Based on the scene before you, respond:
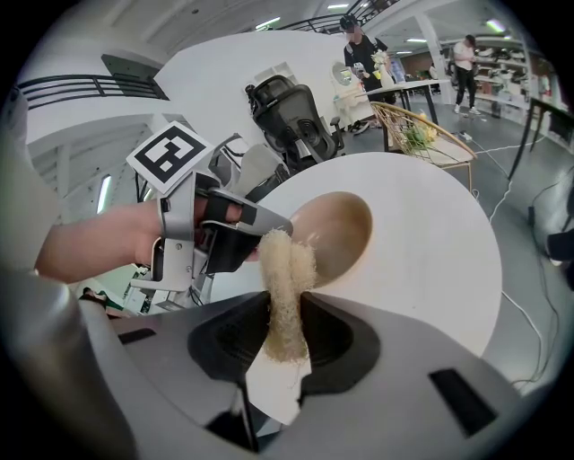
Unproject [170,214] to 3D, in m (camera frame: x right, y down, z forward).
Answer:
(-0.087, -0.009, 0.081)

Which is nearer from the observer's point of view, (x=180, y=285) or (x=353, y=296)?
(x=180, y=285)

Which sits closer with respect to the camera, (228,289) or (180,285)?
(180,285)

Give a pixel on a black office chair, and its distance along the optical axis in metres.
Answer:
(291,117), 0.872 metres

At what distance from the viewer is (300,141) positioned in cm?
100.3

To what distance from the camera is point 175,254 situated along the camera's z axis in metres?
0.089

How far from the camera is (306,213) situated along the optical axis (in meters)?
0.191

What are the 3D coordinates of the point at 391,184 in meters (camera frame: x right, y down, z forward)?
(0.174, -0.070, 0.189)

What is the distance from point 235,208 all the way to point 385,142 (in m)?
1.809

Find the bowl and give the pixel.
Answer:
(336, 234)

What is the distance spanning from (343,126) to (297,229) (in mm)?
3408

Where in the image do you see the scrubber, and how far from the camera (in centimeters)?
(287, 278), 9.8 centimeters

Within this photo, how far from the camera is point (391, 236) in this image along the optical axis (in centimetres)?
14.6

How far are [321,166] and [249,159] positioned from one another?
0.812 metres

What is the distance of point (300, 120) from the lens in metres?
0.898

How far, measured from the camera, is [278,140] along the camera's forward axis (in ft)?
3.564

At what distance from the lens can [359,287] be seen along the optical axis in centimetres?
13.2

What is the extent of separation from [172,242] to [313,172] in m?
0.348

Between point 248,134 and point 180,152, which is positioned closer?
point 180,152

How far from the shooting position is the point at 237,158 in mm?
1702
